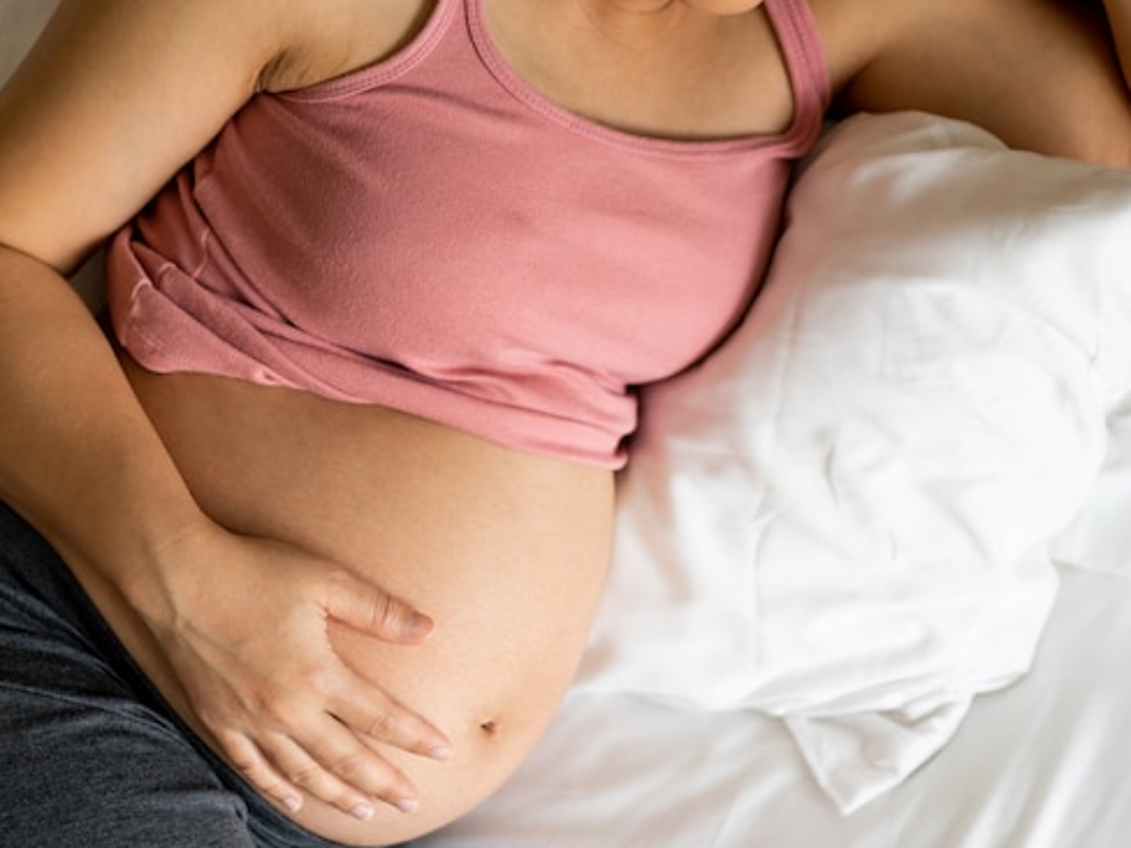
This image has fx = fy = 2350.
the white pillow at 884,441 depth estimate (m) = 1.4
